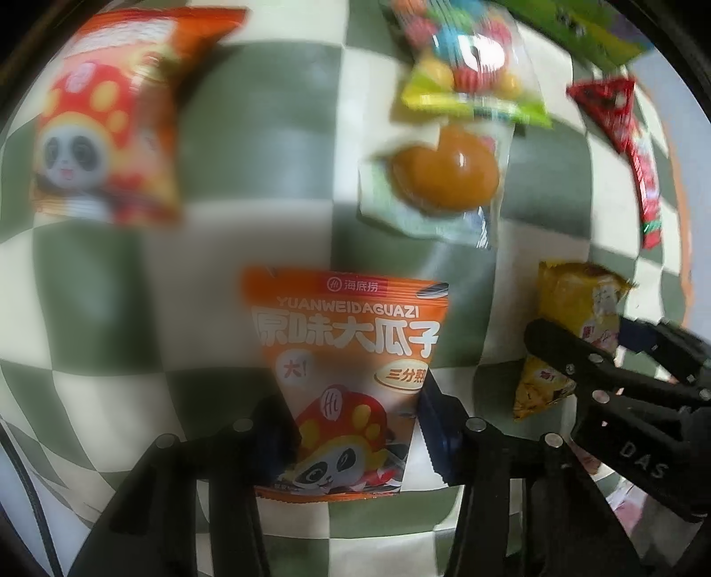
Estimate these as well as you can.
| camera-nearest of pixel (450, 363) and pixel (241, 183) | pixel (241, 183) |
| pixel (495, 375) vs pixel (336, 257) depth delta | 0.027 m |
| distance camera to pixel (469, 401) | 0.167 m |
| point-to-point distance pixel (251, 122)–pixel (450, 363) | 0.187 m |
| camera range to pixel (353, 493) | 0.091 m |
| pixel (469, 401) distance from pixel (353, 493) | 0.110 m |
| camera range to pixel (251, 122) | 0.118 m |
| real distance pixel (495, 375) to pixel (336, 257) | 0.136 m |
